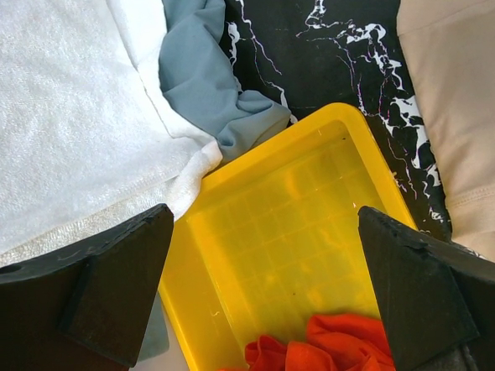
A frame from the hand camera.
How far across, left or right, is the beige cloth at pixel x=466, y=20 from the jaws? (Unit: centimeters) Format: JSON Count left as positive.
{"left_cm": -13.8}

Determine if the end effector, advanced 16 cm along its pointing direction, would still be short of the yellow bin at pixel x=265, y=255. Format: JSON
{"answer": false}

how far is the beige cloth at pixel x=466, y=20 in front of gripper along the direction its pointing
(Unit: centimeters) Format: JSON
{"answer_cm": 14.5}

